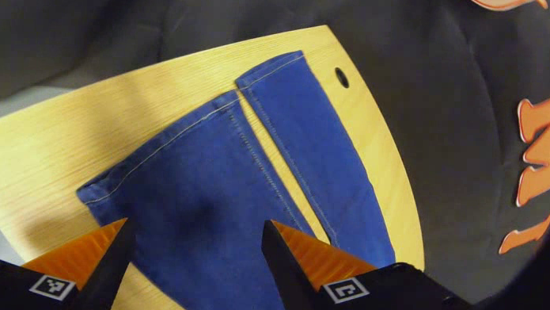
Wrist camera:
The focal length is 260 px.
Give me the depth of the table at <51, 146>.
13.2 centimeters
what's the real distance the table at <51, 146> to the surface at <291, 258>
18.2 centimeters
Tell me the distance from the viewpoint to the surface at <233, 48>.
32.1 centimeters
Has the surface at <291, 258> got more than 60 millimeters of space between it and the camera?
yes
